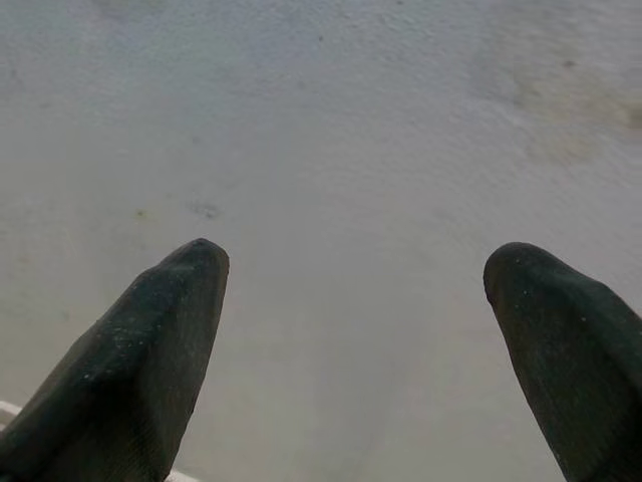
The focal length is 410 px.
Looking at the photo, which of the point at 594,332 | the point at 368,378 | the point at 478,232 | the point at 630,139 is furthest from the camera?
the point at 368,378

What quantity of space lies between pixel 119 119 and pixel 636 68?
1.115 ft

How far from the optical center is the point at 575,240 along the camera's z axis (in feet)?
0.858

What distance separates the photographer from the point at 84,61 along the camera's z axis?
0.984ft

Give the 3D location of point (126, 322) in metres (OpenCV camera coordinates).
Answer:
(-0.030, 0.014, 0.064)

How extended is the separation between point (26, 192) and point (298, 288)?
11.49 inches

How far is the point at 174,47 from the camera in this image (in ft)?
0.890

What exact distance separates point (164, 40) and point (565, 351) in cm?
29.1

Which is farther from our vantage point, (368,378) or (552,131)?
(368,378)

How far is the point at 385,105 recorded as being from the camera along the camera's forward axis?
0.251 m

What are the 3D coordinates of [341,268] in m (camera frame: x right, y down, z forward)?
(0.018, 0.027, 0.333)

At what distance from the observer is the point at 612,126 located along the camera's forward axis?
0.222 meters

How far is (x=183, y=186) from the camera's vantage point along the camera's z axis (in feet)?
1.109

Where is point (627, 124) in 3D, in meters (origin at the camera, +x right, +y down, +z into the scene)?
(0.168, -0.060, 0.219)

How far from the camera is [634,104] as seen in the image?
214 millimetres

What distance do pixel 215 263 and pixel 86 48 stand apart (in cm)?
28.5

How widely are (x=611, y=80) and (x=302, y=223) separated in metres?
0.212

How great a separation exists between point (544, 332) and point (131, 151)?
33.6 cm

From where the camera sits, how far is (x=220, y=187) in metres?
0.327

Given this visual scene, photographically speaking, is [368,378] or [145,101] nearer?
[145,101]

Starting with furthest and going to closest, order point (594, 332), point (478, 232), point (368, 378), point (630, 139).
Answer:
point (368, 378) > point (478, 232) > point (630, 139) > point (594, 332)

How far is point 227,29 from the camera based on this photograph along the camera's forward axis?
25.4cm
